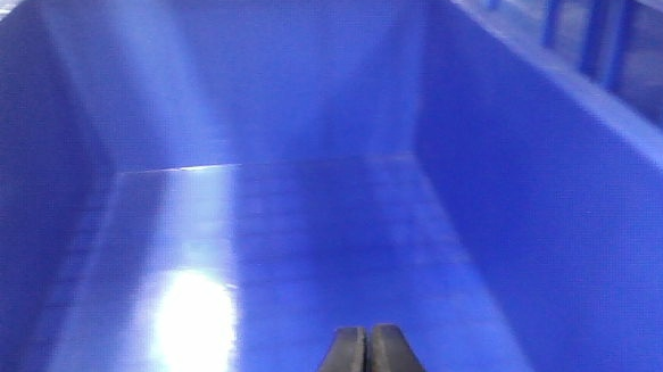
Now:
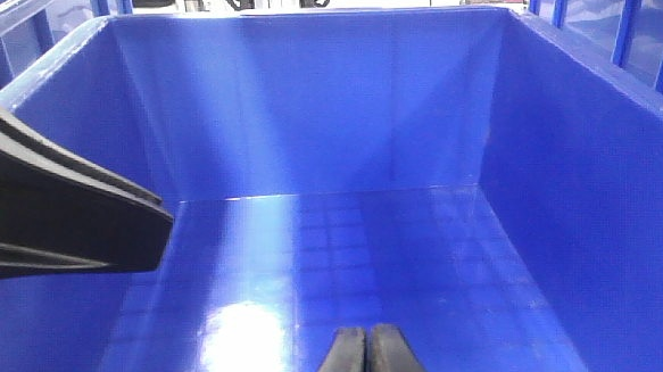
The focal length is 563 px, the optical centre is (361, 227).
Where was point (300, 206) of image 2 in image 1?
[236, 175]
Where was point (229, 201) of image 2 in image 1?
[165, 172]
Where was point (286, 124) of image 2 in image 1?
[220, 94]
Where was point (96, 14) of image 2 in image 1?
out of view
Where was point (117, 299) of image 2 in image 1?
[52, 269]
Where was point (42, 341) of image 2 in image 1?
out of view
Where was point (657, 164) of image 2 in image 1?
[553, 120]
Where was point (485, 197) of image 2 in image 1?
[418, 163]
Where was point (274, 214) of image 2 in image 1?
[211, 183]
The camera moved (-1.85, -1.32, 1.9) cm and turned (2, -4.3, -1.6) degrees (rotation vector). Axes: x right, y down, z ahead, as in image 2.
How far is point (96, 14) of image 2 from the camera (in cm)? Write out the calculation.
In image 1: out of view, so can't triangulate
Estimated depth: about 74.6 cm
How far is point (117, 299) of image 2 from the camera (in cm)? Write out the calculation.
In image 1: (52, 269)
Lens distortion: small
Without the rotation = (52, 269) rotated by (-2, 4.3, 1.6) degrees = (103, 279)
Disparity in y = 279 - 299 = -20 px
Pixels from centre = 279 - 227 = 52 px
Depth = (focal length * move down - pixels from centre * move ahead) / disparity = (563 * (-1.32) - 52 * 1.9) / (-20) = (-743.16 - 98.8) / (-20) = -841.96 / (-20) = 42.1 cm
